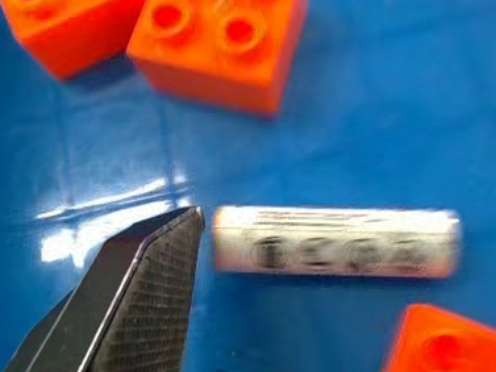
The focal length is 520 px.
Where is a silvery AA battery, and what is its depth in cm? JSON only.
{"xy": [307, 241], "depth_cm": 10.4}
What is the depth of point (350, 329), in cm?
10.9
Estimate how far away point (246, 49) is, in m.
0.105
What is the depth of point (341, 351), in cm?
10.7
